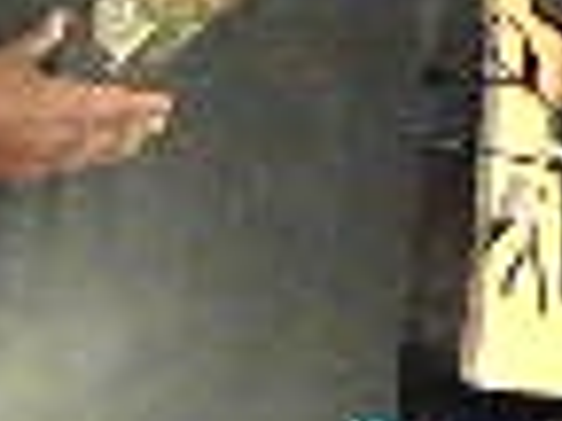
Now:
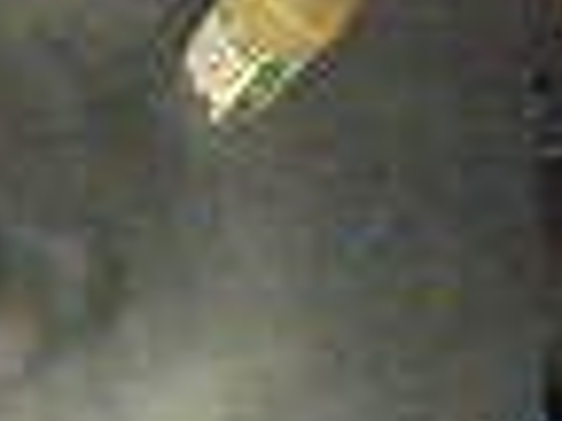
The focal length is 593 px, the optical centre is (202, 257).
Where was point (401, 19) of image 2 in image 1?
[295, 0]
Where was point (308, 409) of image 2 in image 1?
[172, 353]
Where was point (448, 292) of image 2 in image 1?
[315, 259]
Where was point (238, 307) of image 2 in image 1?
[115, 253]
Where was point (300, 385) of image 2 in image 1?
[167, 331]
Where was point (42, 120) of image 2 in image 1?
out of view
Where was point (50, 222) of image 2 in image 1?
out of view
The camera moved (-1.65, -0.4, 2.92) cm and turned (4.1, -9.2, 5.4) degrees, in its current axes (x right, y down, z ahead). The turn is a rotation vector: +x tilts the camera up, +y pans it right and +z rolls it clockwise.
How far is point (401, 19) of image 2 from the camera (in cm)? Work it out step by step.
Same point in image 1: (295, 0)
Lens distortion: too large to triangulate
Depth by eye ≈ 47.6 cm
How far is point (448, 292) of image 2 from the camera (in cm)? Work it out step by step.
Same point in image 1: (315, 259)
Lens distortion: too large to triangulate
Depth by eye ≈ 44.0 cm
